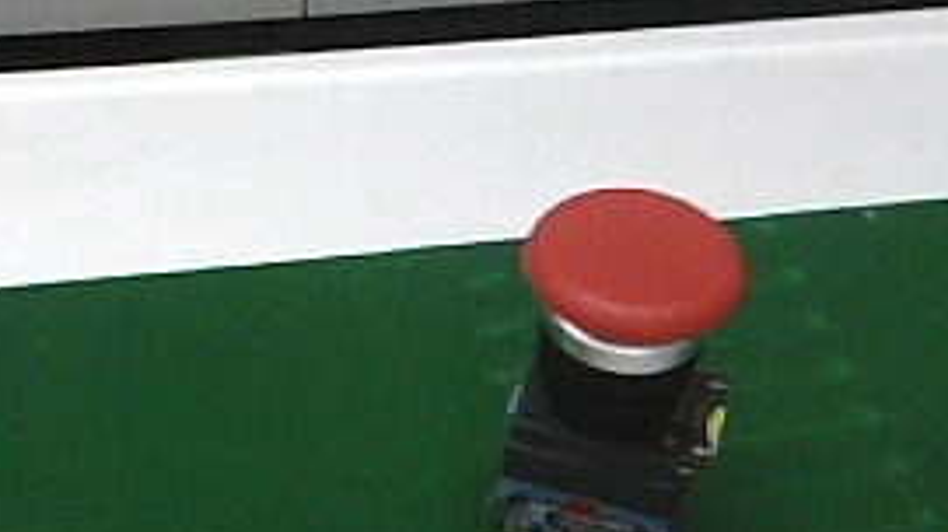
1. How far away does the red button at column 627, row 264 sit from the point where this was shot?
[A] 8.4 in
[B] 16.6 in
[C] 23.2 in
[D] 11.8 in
D
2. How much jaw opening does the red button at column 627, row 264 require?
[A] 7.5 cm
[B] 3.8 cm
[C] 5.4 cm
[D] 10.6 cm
B
